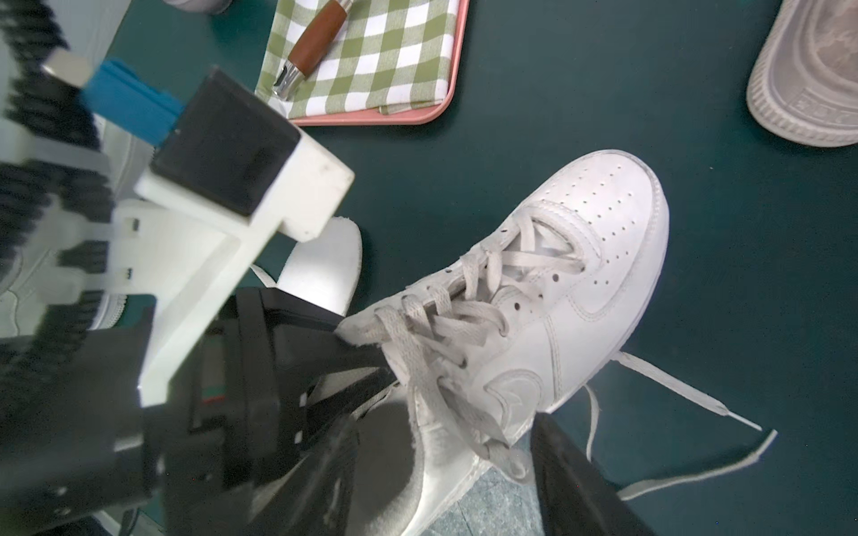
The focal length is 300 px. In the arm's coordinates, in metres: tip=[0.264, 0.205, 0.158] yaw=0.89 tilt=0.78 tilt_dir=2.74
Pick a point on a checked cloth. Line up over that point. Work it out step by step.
Checked cloth: pixel (372, 56)
Where the gripper would land: (458, 414)
Offset right in the image: about -0.107 m
Offset up in the image: about 0.311 m
Image right, in the arm's axes = (cos(yaw), sin(yaw)) = (cos(0.89), sin(0.89)) = (0.629, 0.777)
Image up, in the arm's axes = (-sin(yaw), cos(yaw)) = (-0.777, 0.629)
Move = offset right * image right + offset up * image up = -0.107 * (0.629, 0.777) + 0.311 * (-0.777, 0.629) = (-0.309, 0.112) m
Target = tip + move = (0.264, 0.205) + (-0.309, 0.112) = (-0.045, 0.317) m
Length of the move = sqrt((-0.309)^2 + 0.112^2) = 0.329 m
Already lined up (within 0.02 m)? 0.329 >= 0.02, so no
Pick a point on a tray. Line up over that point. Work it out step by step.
Tray: pixel (372, 121)
Where the gripper would land: (458, 414)
Offset right in the image: about -0.099 m
Offset up in the image: about 0.230 m
Image right, in the arm's axes = (cos(yaw), sin(yaw)) = (cos(0.89), sin(0.89)) = (0.629, 0.777)
Image up, in the arm's axes = (-sin(yaw), cos(yaw)) = (-0.777, 0.629)
Move = offset right * image right + offset up * image up = -0.099 * (0.629, 0.777) + 0.230 * (-0.777, 0.629) = (-0.241, 0.068) m
Target = tip + move = (0.264, 0.205) + (-0.241, 0.068) = (0.023, 0.273) m
Length of the move = sqrt((-0.241)^2 + 0.068^2) = 0.250 m
Already lined up (within 0.02 m)? 0.250 >= 0.02, so no
